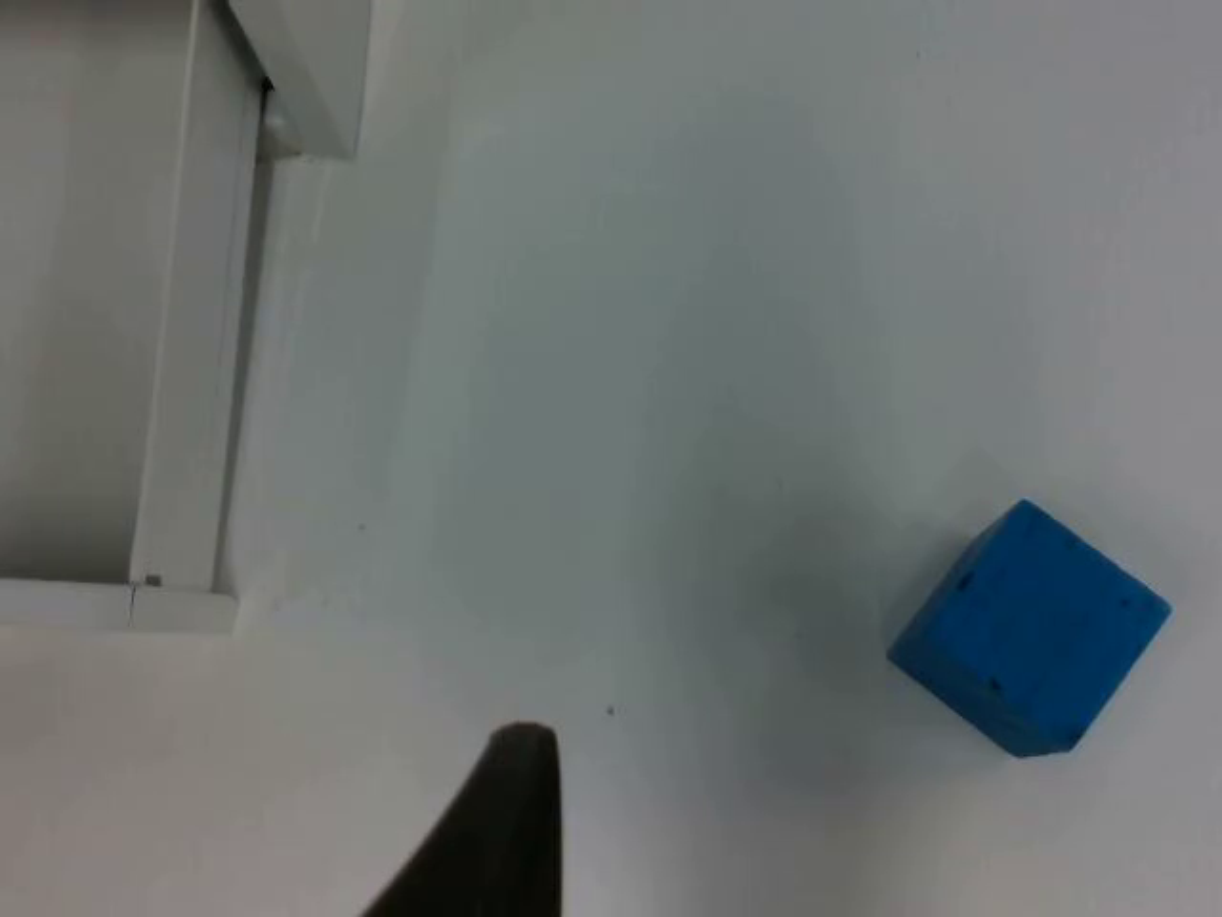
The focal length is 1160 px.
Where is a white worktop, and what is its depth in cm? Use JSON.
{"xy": [669, 344], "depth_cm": 39.1}
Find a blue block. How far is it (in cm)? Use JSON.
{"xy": [1032, 623], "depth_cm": 30.9}
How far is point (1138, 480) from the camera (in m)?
0.373
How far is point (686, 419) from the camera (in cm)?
38.3
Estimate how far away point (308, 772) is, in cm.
35.7
